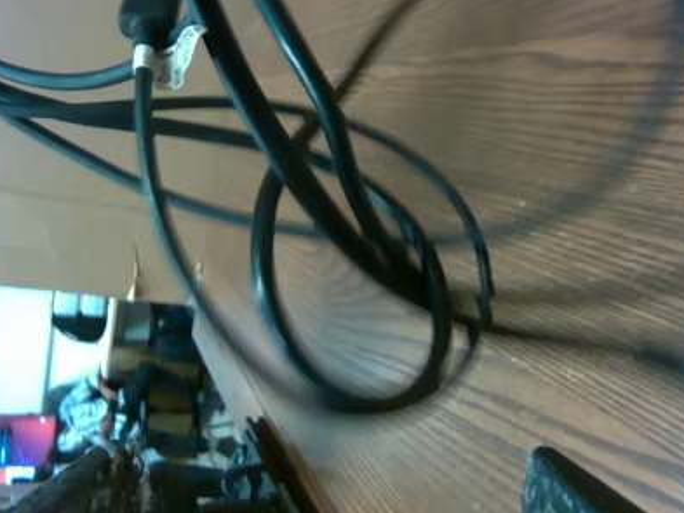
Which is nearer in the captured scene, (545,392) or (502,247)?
(545,392)

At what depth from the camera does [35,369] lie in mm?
3396

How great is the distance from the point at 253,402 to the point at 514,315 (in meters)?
0.41

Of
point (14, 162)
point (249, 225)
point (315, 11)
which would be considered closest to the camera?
point (315, 11)

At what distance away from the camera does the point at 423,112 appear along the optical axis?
0.39 m

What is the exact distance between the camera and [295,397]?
53.5 cm

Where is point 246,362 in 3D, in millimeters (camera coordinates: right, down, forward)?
(-115, 128, 678)

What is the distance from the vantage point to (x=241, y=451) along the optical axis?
576 mm

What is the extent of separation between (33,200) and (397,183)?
2.139 ft

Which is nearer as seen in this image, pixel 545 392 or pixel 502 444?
pixel 545 392

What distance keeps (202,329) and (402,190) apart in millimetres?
582

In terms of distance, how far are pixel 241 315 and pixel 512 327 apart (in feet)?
1.56

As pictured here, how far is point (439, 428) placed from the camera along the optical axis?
0.34 m

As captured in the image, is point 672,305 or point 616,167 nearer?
point 672,305

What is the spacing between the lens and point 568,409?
0.26 meters

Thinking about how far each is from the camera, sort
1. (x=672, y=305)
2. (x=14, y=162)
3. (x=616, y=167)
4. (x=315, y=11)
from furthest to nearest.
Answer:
(x=14, y=162) → (x=315, y=11) → (x=616, y=167) → (x=672, y=305)

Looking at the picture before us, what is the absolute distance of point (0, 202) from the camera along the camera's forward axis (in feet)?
2.68

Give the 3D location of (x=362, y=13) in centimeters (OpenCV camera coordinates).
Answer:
(1.8, -21.4, 49.9)

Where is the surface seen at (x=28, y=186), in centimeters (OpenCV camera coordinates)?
(-46.1, -10.2, 82.6)

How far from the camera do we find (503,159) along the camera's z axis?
313mm

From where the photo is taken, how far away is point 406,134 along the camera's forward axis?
0.41 meters

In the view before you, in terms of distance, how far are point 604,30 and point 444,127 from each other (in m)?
0.12

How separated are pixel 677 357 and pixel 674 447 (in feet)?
0.11
